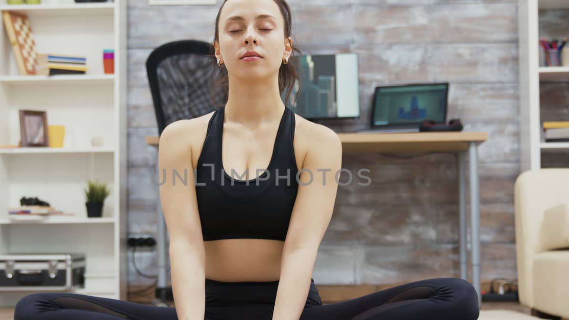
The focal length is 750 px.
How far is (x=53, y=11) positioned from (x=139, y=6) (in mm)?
470

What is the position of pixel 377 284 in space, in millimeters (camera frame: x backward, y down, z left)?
(-4061, 679, -506)

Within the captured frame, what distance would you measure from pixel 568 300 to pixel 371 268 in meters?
1.51

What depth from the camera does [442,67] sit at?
4.14 metres

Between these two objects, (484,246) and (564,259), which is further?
(484,246)

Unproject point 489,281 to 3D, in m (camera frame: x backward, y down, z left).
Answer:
(-4.04, 0.65, -1.10)

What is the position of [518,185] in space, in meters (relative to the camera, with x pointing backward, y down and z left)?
(-3.35, 0.11, -1.04)

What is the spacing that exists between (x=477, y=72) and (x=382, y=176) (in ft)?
2.54

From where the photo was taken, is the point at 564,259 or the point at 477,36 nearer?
the point at 564,259

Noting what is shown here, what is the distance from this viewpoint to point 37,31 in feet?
13.9

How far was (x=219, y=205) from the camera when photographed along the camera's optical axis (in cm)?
147

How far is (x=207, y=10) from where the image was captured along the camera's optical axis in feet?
13.7

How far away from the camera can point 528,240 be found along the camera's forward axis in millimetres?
3187

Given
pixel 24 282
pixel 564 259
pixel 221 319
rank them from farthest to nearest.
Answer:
1. pixel 24 282
2. pixel 564 259
3. pixel 221 319

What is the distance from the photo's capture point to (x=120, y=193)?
12.9 ft

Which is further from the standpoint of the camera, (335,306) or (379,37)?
(379,37)

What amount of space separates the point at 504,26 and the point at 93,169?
240 cm

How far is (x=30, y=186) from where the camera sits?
4.15 metres

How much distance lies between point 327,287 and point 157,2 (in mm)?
1843

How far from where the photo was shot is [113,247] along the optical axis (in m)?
4.12

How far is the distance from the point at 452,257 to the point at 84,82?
2252 mm

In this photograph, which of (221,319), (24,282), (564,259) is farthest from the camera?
(24,282)

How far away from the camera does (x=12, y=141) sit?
4134 millimetres
